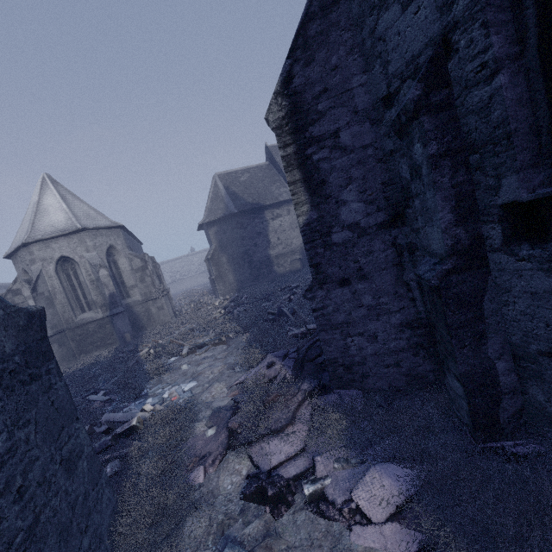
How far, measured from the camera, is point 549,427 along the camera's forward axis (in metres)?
2.93

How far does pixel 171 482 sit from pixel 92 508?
1037mm

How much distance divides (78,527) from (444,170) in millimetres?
5381

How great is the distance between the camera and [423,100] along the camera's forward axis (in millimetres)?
2762

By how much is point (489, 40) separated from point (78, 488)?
19.9ft

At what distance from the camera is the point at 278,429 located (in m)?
4.35

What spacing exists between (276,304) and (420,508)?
11362 millimetres

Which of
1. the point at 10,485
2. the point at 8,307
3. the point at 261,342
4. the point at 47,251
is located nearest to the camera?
the point at 10,485

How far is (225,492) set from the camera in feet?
12.7

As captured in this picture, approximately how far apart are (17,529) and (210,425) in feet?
11.3

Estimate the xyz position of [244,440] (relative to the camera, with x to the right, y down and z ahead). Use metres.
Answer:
(-0.51, 2.68, 4.50)

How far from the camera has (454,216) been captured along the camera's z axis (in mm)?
2916

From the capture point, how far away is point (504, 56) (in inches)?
94.3

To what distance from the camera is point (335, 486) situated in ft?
10.8

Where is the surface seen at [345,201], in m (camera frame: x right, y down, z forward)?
(1.02, -1.10, 4.06)

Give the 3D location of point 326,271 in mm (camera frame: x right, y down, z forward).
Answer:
(791, -74, 4328)

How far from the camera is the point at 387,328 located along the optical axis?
13.9ft

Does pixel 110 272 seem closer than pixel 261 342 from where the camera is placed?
No

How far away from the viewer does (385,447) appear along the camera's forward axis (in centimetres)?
331

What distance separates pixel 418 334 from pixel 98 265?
16.9 m

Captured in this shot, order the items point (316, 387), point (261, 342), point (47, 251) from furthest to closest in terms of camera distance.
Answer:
1. point (47, 251)
2. point (261, 342)
3. point (316, 387)

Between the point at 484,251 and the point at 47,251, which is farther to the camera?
the point at 47,251

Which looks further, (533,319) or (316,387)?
(316,387)
